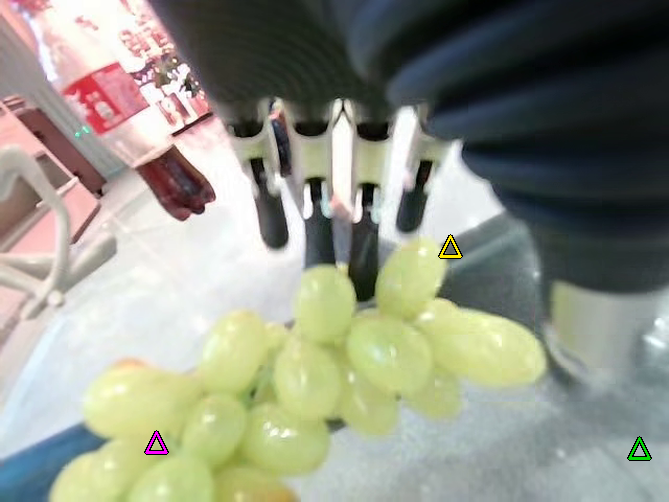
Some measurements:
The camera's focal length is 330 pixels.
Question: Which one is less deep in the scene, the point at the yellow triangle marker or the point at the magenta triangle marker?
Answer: point at the magenta triangle marker

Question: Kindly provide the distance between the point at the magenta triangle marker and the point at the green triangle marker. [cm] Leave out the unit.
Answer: 13.9

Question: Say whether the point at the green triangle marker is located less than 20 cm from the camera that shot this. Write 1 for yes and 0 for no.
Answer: 1

